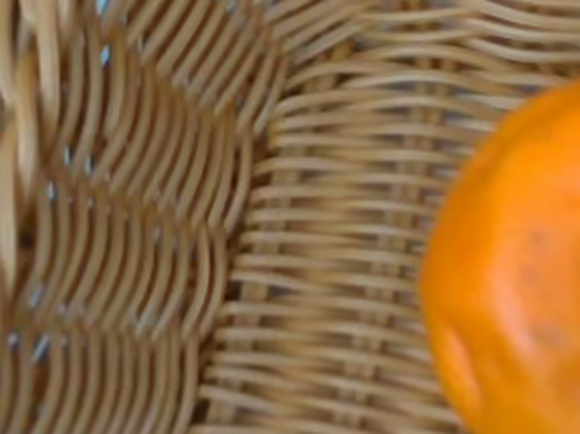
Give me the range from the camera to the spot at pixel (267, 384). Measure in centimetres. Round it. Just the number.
23

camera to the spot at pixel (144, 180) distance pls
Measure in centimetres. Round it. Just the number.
21

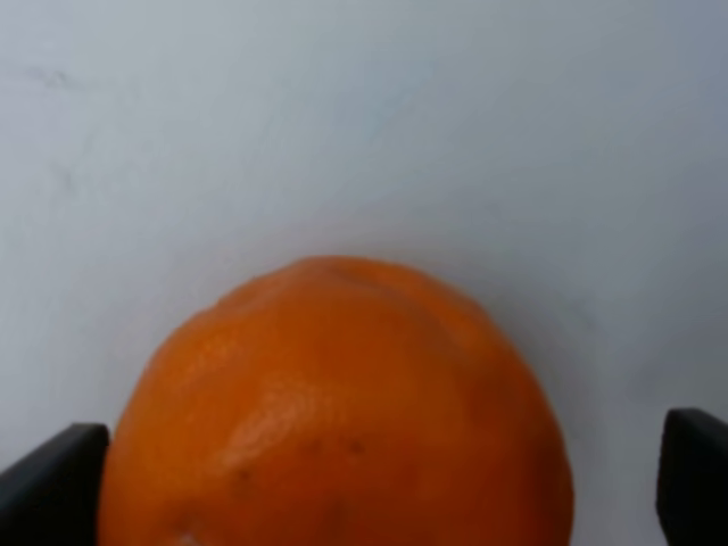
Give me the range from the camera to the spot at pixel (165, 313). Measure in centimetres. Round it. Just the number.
13

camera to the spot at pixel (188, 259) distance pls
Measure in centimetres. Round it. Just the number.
13

